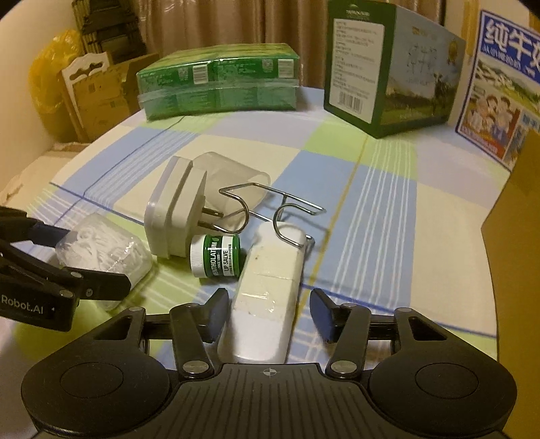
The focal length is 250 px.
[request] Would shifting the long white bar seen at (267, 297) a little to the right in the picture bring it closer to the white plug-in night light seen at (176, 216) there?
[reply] no
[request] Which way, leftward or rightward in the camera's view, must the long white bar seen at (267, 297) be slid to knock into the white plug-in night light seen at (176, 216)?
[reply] leftward
